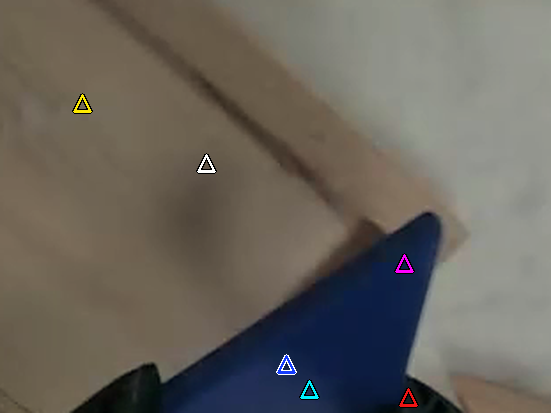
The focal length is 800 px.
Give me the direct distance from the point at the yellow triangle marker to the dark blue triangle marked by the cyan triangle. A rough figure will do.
The distance is about 0.07 m.
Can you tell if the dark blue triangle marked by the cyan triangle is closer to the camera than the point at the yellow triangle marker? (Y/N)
Y.
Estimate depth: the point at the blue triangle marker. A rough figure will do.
I'd estimate 0.12 m.
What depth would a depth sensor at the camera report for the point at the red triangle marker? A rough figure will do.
Approximately 0.12 m.
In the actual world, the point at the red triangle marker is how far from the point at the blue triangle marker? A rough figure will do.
Around 0.02 m, point to point.
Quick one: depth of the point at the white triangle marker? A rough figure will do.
Around 0.15 m.
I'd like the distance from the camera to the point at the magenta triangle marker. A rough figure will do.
Close to 0.11 m.
